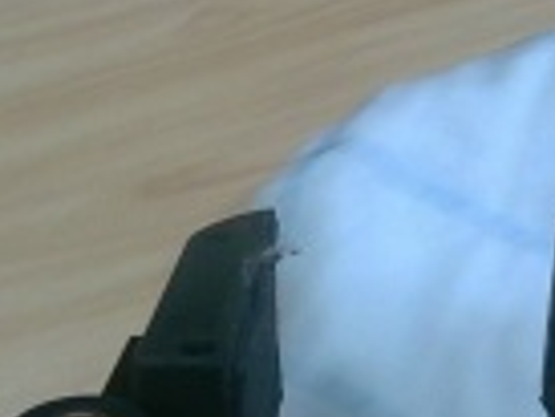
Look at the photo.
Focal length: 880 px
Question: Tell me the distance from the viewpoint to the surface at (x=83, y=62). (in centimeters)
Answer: 25.7 cm.

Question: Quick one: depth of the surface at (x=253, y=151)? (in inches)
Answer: 9.2 in.

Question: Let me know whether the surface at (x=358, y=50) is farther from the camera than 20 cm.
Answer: Yes.

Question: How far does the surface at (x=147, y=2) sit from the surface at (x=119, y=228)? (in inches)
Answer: 3.4 in.

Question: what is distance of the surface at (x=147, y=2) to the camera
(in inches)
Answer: 10.8 in.

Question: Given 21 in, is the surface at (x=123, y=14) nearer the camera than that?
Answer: Yes.

